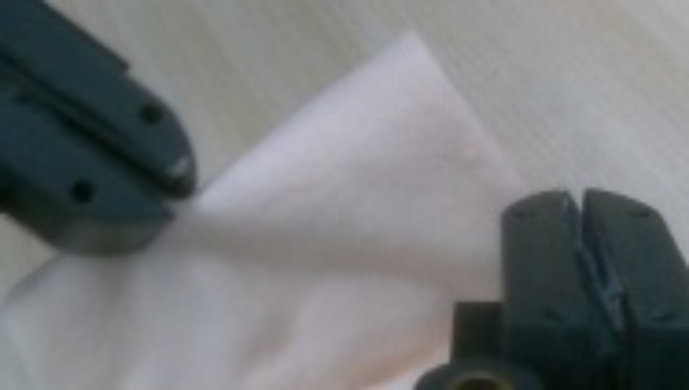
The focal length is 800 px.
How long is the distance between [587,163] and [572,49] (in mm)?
30

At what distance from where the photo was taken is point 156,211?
11.4 cm

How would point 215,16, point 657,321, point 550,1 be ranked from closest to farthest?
point 657,321, point 550,1, point 215,16

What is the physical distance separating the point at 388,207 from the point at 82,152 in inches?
1.60

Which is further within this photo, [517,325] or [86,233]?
[86,233]

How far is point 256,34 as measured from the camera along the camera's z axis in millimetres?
211

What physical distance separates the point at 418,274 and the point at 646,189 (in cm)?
6.9

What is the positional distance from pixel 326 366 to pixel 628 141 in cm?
8.5

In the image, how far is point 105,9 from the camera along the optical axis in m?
0.236

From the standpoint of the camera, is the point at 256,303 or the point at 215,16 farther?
the point at 215,16

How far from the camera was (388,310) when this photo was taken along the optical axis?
0.344 ft

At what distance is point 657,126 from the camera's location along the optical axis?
0.156 metres

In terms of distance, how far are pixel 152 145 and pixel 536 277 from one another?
6.0 centimetres

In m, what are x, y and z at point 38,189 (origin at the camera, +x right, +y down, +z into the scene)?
(-0.037, -0.001, 0.109)

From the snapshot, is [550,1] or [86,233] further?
[550,1]

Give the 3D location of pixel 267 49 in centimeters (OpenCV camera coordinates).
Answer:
(-1.8, -3.6, 20.7)

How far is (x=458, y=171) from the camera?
0.333 feet

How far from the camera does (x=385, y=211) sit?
0.334 ft

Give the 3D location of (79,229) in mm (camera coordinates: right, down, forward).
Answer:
(-34, 5, 112)

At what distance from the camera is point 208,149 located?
0.646 feet

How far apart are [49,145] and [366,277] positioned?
1.72 inches

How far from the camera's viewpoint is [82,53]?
0.115m

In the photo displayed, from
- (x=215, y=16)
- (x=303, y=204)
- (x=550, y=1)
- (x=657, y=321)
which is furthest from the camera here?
(x=215, y=16)
